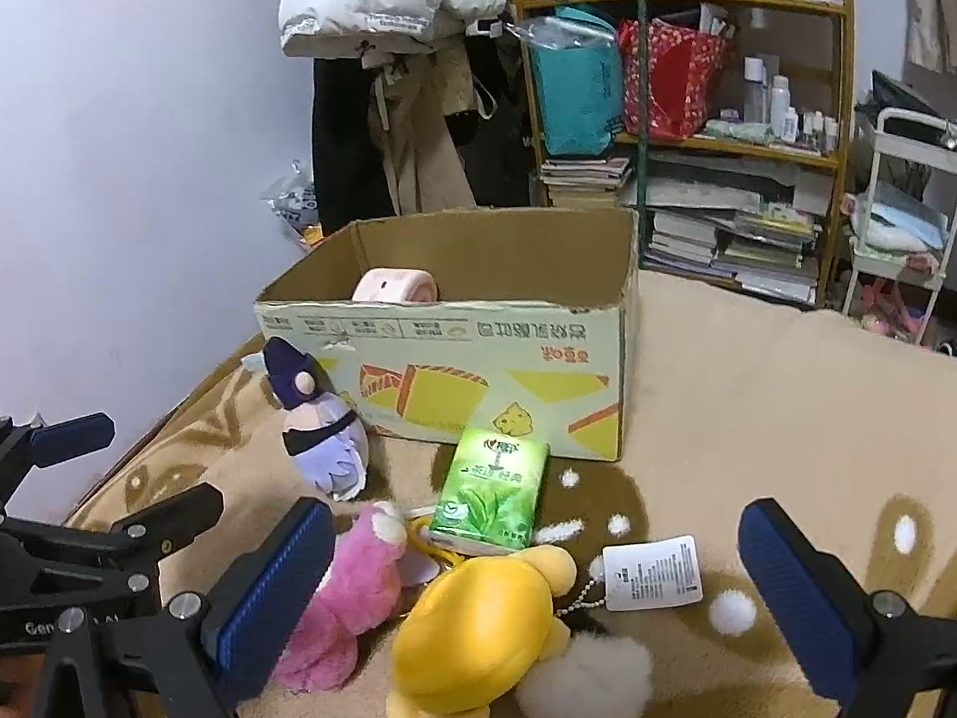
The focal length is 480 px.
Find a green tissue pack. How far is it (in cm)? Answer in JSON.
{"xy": [497, 493], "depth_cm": 25.5}
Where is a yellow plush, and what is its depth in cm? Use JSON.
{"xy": [480, 634], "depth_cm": 17.3}
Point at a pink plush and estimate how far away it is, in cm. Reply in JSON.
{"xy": [353, 594], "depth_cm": 19.4}
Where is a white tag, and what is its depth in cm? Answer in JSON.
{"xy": [653, 575], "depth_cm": 23.5}
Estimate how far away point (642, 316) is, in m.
0.419
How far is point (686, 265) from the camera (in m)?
1.071
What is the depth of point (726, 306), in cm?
42.2
